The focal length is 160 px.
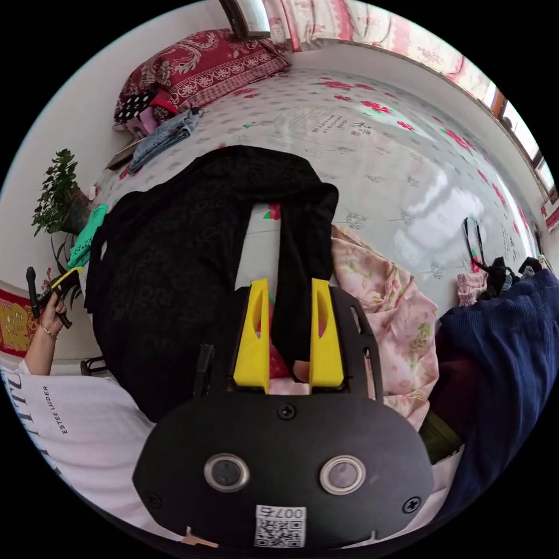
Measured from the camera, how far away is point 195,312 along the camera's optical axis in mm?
308

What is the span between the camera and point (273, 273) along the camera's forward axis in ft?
1.040

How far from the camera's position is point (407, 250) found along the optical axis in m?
0.292

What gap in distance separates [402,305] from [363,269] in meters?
0.101

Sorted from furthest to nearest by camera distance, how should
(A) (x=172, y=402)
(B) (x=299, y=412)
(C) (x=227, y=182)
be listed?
(C) (x=227, y=182) → (A) (x=172, y=402) → (B) (x=299, y=412)

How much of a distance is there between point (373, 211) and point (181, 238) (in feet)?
1.542

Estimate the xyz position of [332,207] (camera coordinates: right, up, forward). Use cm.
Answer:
(11.3, 16.8, 31.6)

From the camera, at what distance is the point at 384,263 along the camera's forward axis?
0.271 m

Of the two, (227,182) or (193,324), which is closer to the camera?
(193,324)

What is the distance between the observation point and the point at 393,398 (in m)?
0.186

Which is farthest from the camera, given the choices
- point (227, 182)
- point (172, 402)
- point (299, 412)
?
point (227, 182)

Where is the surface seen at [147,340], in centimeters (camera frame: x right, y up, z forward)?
(-33.4, -13.6, 31.6)

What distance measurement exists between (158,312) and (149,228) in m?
0.269

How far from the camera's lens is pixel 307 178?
343mm

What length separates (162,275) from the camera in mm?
343

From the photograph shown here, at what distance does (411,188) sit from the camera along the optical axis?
32.3 centimetres

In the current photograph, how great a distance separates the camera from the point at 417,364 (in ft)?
0.660

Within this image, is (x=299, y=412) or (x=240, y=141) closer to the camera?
(x=299, y=412)

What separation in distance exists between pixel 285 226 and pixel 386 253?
0.722 ft

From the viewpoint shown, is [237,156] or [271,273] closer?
[271,273]

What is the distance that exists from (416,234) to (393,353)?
283 mm

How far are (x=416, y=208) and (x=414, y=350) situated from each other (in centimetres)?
35.0

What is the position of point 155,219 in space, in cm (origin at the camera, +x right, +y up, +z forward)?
(-38.4, 20.5, 39.2)
